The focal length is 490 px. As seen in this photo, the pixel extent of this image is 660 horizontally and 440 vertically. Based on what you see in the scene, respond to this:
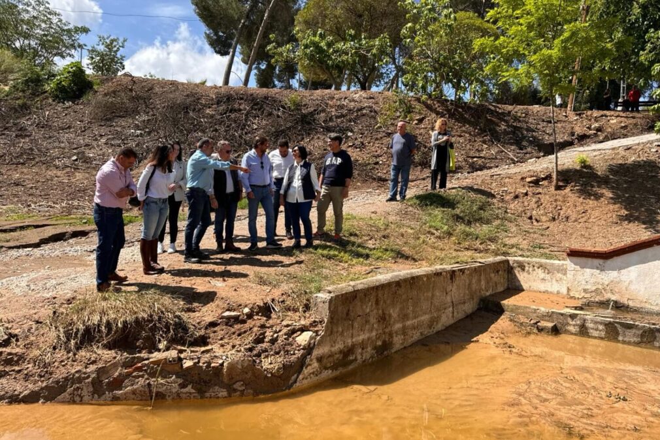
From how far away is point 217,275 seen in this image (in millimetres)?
6043

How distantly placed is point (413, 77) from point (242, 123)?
612cm

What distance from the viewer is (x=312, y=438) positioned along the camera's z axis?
405 centimetres

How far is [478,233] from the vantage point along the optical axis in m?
9.98

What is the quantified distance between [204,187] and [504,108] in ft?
46.1

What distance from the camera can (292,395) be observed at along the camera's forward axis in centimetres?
475

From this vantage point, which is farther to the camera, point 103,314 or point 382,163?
point 382,163

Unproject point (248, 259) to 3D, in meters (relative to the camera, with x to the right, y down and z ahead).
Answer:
(-1.14, 0.56, 6.91)

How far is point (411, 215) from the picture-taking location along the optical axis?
10258 millimetres

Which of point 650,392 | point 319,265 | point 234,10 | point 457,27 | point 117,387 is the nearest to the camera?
point 117,387

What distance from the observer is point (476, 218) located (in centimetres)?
1068

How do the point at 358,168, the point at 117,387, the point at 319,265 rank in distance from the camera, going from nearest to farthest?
the point at 117,387, the point at 319,265, the point at 358,168

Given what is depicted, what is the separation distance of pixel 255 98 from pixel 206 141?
11.5m

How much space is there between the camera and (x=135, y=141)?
15.8 m

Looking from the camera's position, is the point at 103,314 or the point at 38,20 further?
the point at 38,20

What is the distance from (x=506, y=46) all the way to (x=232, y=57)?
1508 centimetres

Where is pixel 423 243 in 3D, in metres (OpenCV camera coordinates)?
(1.72, 0.44, 9.08)

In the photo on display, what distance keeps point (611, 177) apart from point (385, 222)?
265 inches

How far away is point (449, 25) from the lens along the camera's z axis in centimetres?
1523

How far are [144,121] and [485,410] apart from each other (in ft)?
50.0

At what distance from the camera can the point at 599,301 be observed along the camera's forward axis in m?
7.48

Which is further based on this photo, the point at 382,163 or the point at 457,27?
the point at 457,27

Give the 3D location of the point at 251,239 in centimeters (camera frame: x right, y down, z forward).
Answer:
(-118, 29, 744)
